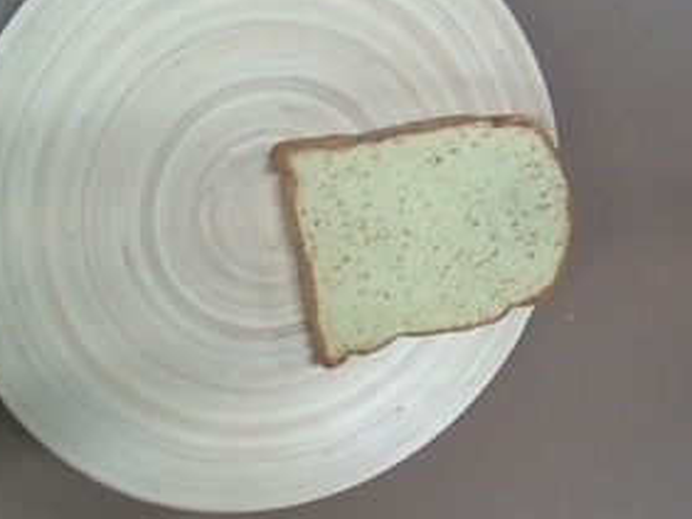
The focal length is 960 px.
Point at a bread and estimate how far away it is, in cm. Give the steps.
Pixel: (424, 237)
Edges: (295, 258), (569, 197)
Span in pixels = sqrt((569 - 295)**2 + (258 - 197)**2) = 281 px
Real span ~ 14.3 cm
Distance = focal length * real span / span in pixels = 960 * 14.3 / 281 = 48.9 cm
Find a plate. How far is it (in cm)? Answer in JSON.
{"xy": [139, 222], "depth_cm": 44.2}
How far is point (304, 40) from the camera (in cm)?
44.9
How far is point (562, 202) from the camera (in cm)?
49.2
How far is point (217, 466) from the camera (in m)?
0.476
